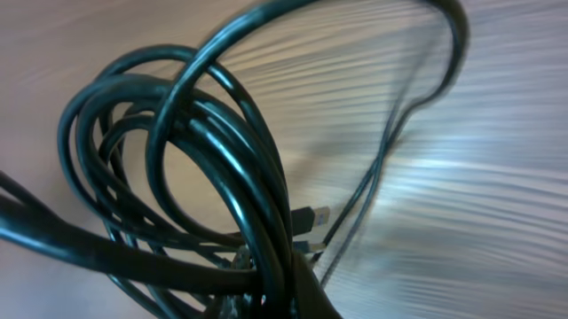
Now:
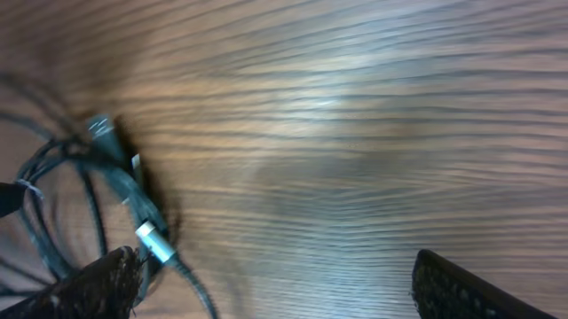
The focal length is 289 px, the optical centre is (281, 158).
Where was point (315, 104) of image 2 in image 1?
[401, 186]
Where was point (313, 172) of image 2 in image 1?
[391, 233]
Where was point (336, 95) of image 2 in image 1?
[418, 183]
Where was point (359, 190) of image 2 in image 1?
[425, 254]
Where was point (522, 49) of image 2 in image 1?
[560, 179]
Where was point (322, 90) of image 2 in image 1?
[408, 178]
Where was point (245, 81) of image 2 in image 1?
[354, 161]
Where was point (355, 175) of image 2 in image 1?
[423, 242]
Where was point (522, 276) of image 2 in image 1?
out of view
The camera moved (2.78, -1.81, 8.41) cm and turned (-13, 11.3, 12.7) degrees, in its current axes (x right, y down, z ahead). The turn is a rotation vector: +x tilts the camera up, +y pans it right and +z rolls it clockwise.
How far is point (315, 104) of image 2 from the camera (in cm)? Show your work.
Match in image 1: (401, 186)
Lens distortion: small
Corrected for the turn = (401, 186) rotated by (13, -11.3, -12.7) degrees = (336, 101)
Shift in x = 336 - 315 = 21 px
Pixels from centre = 336 - 281 = 55 px
Depth = (focal length · move right - pixels from centre · move ahead) / shift = (289 · 2.78 - 55 · 8.41) / 21 = (803.42 - 462.55) / 21 = 340.87 / 21 = 16.2 cm
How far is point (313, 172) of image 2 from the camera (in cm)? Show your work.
Match in image 1: (391, 233)
Lens distortion: small
Corrected for the turn = (391, 233) rotated by (13, -11.3, -12.7) degrees = (334, 146)
Shift in y = 146 - 172 = -26 px
Pixels from centre = 146 - 158 = -12 px
Depth = (focal length · move down - pixels from centre · move ahead) / shift = (289 · (-1.81) - (-12) · 8.41) / (-26) = (-523.09 - (-100.92)) / (-26) = -422.17 / (-26) = 16.2 cm
